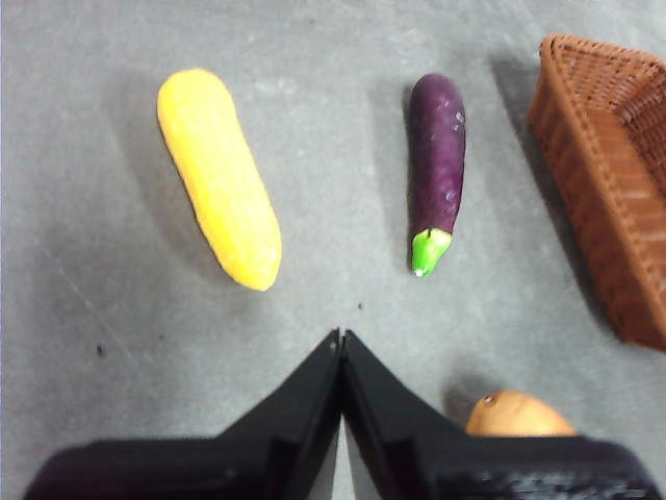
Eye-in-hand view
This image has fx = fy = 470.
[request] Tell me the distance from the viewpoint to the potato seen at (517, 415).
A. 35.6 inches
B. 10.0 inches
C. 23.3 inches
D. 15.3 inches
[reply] B
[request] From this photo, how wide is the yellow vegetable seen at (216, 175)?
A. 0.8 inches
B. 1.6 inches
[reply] B
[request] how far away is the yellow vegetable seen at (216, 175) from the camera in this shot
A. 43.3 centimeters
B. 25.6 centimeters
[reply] B
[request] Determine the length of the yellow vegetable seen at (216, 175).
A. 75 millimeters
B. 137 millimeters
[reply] B
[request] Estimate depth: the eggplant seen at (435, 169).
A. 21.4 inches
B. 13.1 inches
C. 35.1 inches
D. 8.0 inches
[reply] B
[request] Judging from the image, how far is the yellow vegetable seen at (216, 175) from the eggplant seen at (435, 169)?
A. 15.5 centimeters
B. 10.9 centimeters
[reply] A
